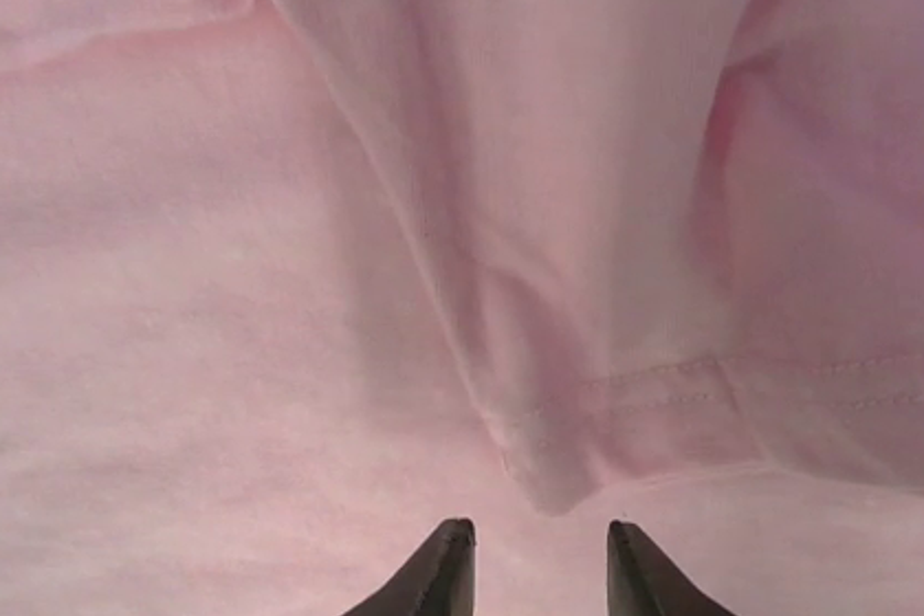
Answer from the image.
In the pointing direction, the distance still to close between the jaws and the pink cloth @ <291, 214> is two inches.
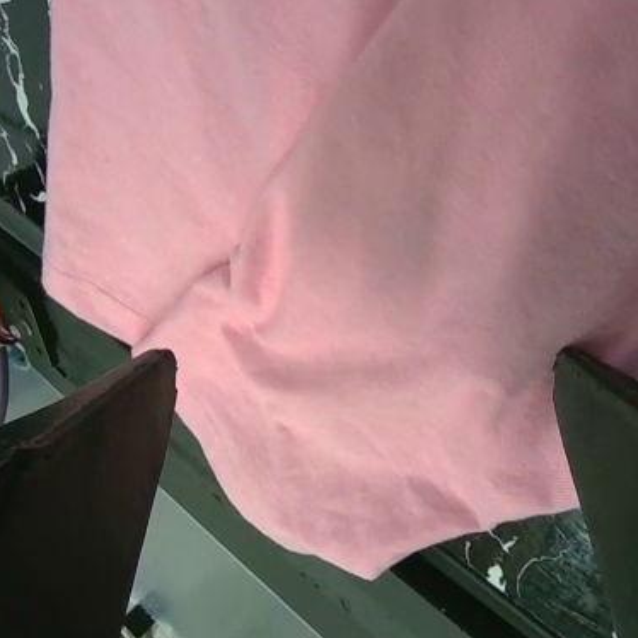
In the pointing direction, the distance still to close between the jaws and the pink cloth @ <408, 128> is one inch.
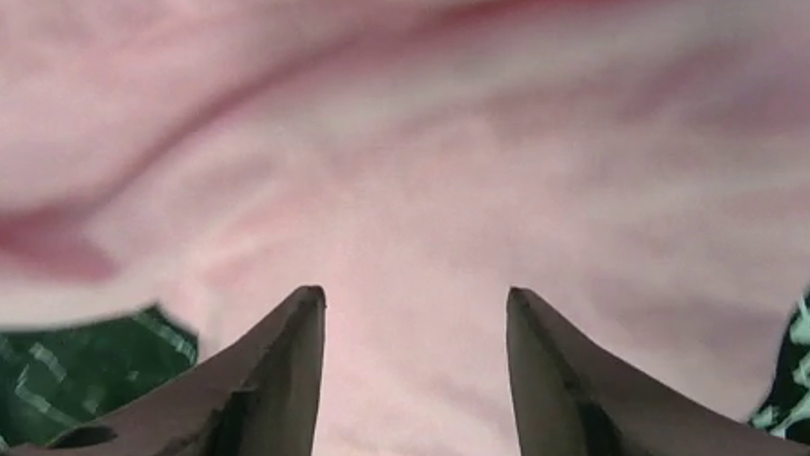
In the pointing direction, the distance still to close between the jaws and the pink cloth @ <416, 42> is two inches.
